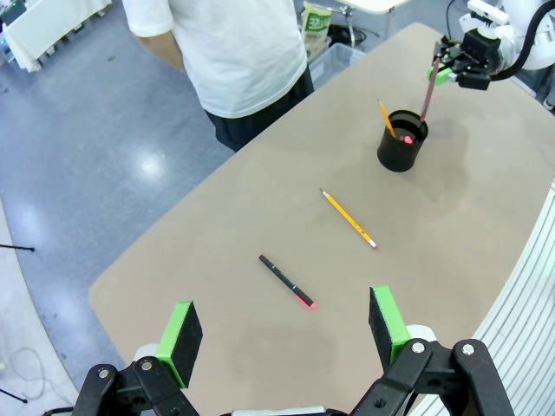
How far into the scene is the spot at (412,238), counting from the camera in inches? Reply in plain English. It's 22.0 in away.
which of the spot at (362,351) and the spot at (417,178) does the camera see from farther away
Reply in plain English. The spot at (417,178) is farther.
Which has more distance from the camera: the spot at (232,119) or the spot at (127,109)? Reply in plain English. The farther one is the spot at (127,109).
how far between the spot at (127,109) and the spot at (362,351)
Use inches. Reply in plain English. Roughly 88.2 in.
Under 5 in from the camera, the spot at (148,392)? Yes
